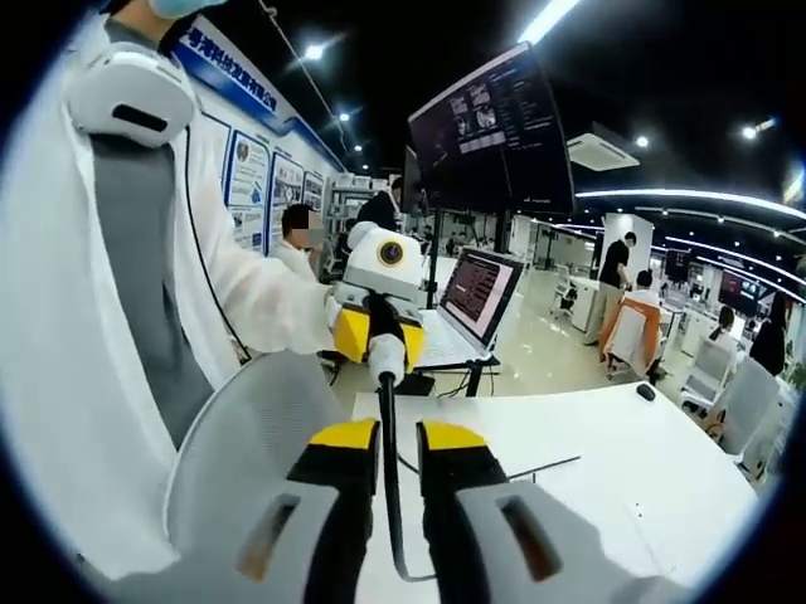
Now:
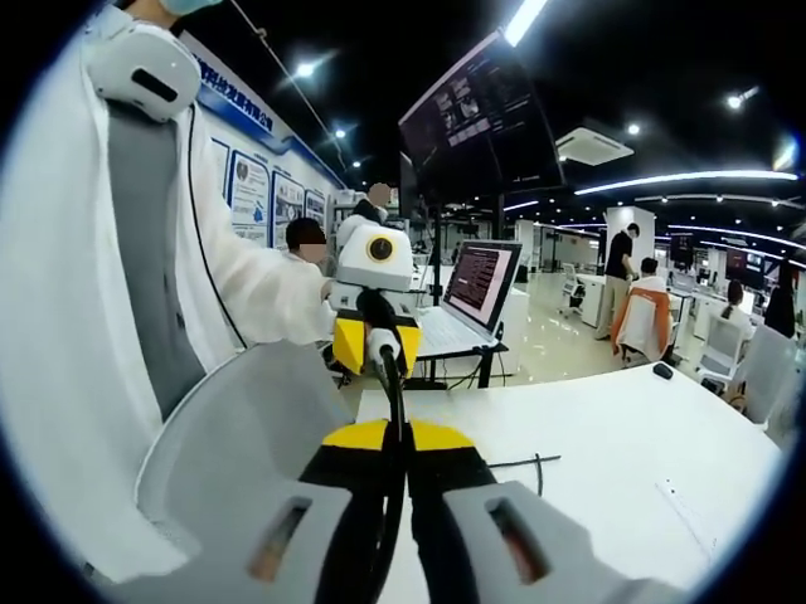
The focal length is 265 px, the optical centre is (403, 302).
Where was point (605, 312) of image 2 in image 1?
[595, 318]
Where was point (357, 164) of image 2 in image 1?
[358, 147]
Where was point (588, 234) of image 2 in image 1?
[585, 236]
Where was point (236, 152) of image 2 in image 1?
[237, 132]
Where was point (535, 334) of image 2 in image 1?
[524, 331]
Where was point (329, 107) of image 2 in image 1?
[335, 90]
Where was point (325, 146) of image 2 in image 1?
[328, 129]
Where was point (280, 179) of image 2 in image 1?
[280, 160]
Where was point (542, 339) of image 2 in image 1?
[529, 337]
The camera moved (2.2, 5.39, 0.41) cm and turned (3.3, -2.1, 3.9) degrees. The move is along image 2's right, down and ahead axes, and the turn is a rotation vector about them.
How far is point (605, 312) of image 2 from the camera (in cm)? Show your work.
Same point in image 1: (595, 318)
Lens distortion: too large to triangulate
Depth ~ 295.5 cm
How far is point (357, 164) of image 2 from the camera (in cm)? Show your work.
Same point in image 1: (358, 147)
Lens distortion: too large to triangulate
Depth ~ 399.0 cm
